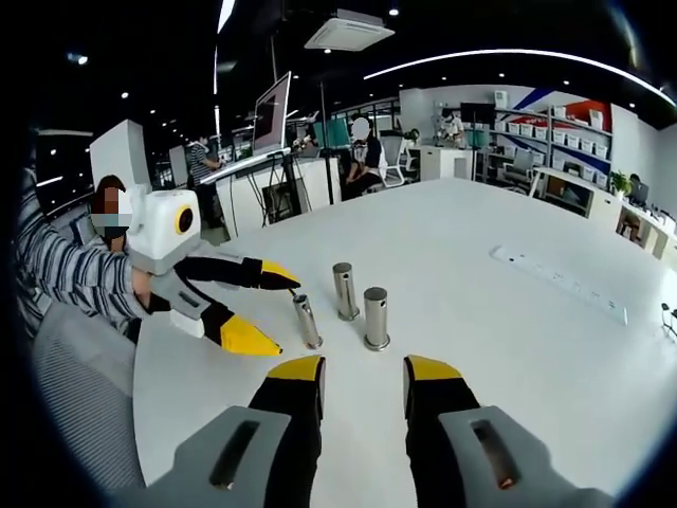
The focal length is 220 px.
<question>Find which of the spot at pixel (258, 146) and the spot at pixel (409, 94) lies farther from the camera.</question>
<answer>The spot at pixel (409, 94) sits farther back.</answer>
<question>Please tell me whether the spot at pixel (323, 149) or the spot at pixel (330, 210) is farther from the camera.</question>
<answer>The spot at pixel (323, 149) is the farther one.</answer>
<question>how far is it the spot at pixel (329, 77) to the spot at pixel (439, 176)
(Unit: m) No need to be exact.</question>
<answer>My estimate is 2.1 meters.</answer>
